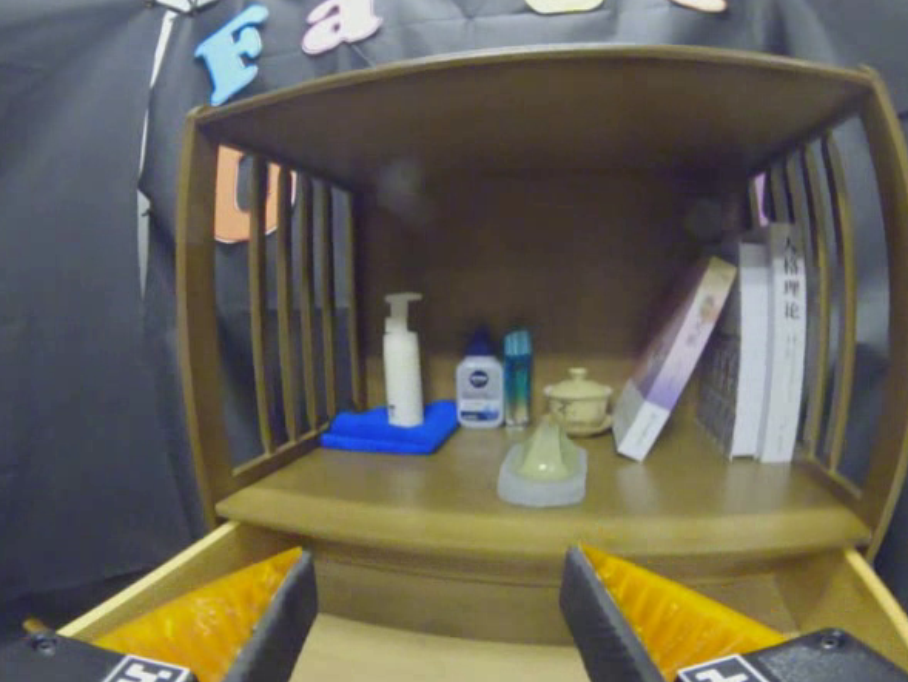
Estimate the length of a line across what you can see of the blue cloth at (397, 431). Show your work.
Real size ≈ 16.4 cm
Edges: (321, 440), (457, 425)
Size in the image = √((457 - 321)² + (440 - 425)²) = 137 px
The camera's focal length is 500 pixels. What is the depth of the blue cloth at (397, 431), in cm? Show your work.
Distance from the camera = focal length × real size / size in the image = 500 × 16.4 / 137 = 59.9 cm
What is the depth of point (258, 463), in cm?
45.2
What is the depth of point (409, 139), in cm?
43.8
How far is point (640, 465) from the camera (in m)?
0.460
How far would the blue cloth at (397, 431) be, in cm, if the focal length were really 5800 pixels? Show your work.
Distance from the camera = focal length × real size / size in the image = 5800 × 16.4 / 137 = 694.3 cm
